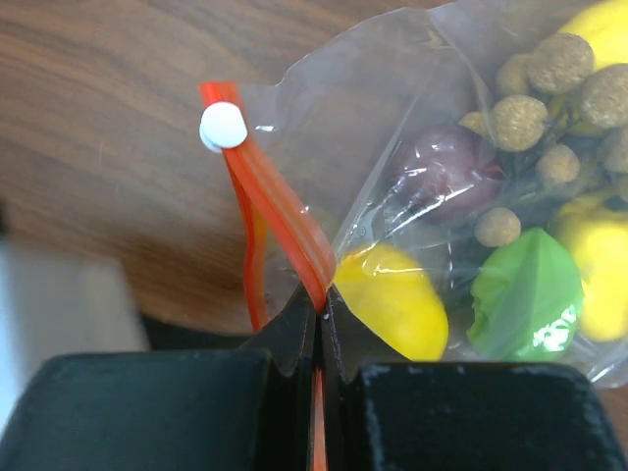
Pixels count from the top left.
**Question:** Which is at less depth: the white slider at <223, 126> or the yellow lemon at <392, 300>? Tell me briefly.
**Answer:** Closer: the white slider

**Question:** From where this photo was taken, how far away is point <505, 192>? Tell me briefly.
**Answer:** Estimated at 9.2 in.

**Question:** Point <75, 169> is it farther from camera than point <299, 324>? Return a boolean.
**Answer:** True

